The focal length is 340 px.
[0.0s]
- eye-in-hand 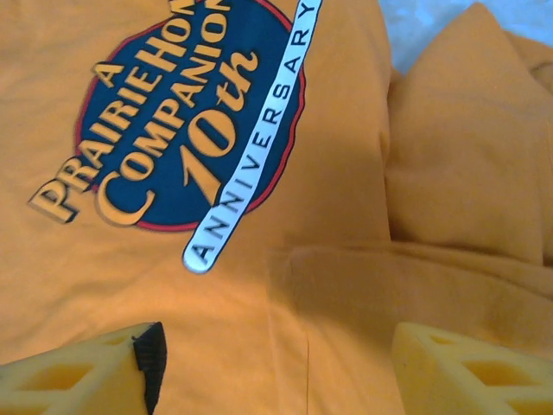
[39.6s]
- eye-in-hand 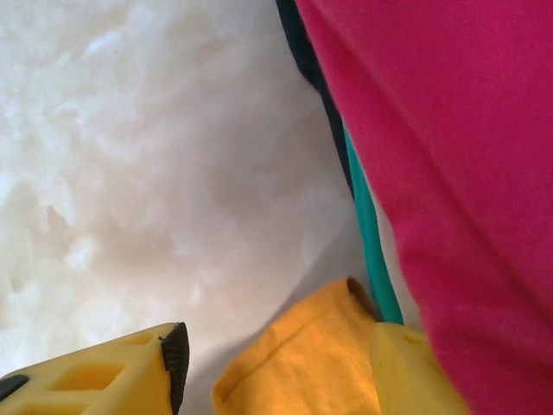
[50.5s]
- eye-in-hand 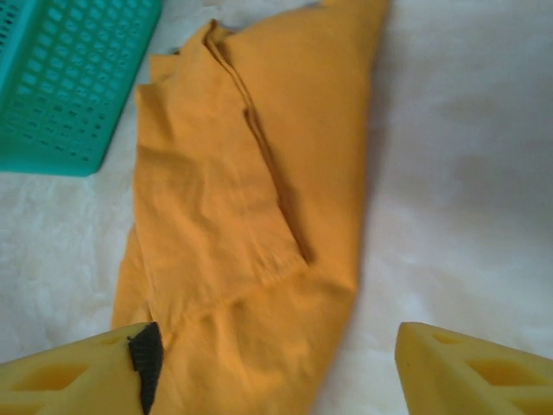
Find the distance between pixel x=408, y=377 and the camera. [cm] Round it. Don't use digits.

nine centimetres

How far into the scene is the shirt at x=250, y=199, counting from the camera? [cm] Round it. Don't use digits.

twenty centimetres

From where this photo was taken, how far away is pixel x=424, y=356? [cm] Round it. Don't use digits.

eight centimetres

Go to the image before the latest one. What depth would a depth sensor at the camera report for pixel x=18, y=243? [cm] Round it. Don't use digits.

fifteen centimetres

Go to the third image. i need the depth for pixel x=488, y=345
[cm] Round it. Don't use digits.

seven centimetres

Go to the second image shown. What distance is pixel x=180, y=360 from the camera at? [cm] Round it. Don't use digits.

nine centimetres

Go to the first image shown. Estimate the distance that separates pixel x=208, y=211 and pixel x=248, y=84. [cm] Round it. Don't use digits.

eight centimetres

